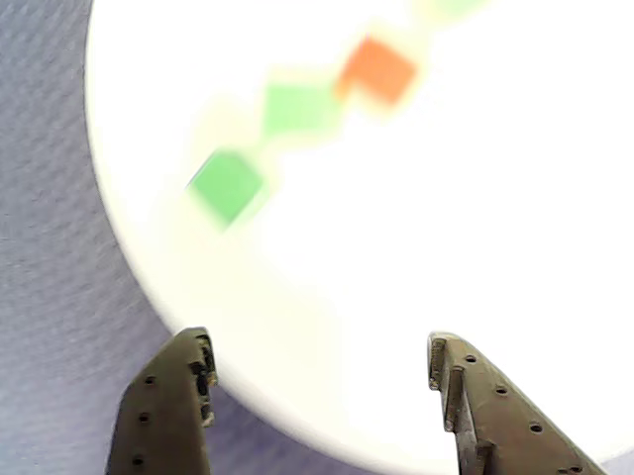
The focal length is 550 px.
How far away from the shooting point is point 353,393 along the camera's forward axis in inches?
7.76

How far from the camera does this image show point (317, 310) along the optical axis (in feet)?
0.649

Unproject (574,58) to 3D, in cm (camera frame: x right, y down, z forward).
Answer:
(7.4, -5.9, 16.2)

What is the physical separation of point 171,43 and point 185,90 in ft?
0.069

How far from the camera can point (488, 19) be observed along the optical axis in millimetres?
166

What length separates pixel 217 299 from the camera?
0.669 feet

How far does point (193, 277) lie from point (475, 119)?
121 millimetres

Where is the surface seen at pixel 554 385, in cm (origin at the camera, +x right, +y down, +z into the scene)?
(7.2, 5.5, 18.1)

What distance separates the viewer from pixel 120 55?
19.0 cm

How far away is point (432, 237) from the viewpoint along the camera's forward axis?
0.186 metres

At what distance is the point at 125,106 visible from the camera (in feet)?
0.642

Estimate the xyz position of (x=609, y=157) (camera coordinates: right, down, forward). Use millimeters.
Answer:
(86, -26, 166)

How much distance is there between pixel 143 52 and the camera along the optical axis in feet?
0.627

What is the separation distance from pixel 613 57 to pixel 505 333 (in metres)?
0.106

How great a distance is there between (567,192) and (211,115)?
5.20 inches

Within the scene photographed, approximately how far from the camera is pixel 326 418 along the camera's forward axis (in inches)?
7.86

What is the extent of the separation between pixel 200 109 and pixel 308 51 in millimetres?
47

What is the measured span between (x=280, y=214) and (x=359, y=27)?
0.073 metres
